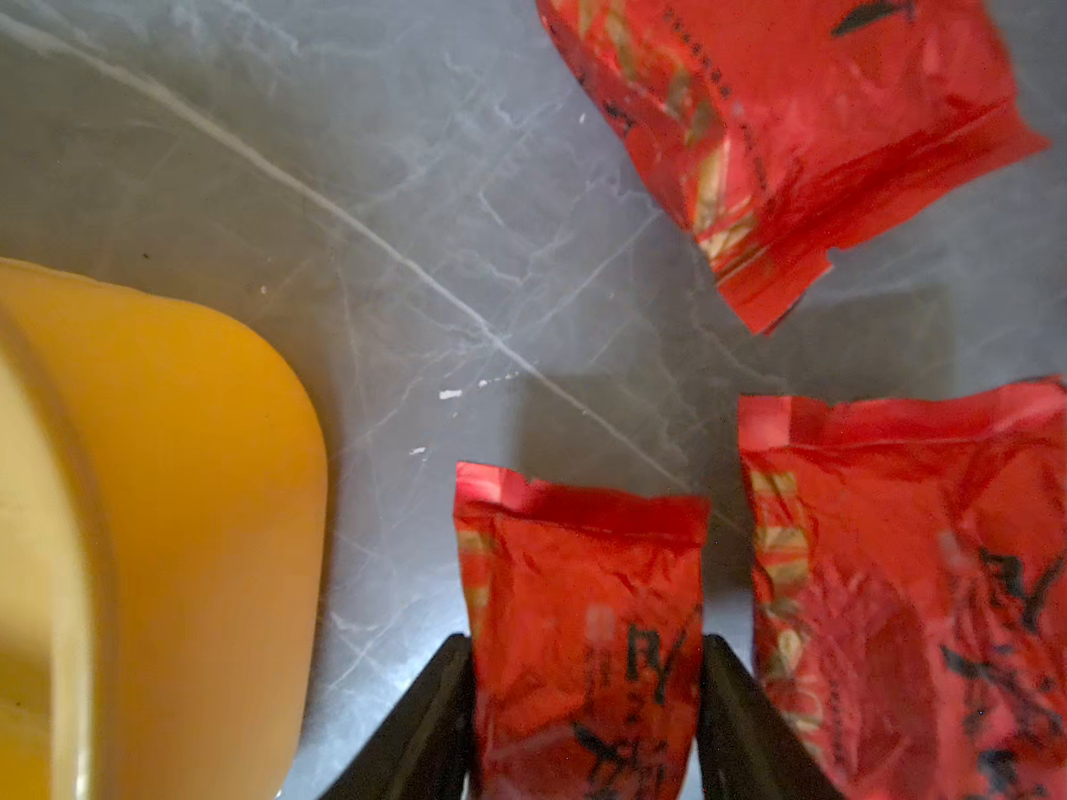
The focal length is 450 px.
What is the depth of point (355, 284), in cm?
11.9
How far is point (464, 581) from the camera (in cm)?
8.4
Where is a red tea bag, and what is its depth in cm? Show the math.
Position in the image: (578, 562)
Edge pixels: (471, 631), (701, 642)
Span in pixels = √((701 - 471)² + (642 - 631)²) = 230 px
Physical span ≈ 4.2 cm
Depth = focal length × physical span / span in pixels = 450 × 4.2 / 230 = 8.2 cm
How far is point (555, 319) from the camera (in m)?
0.11
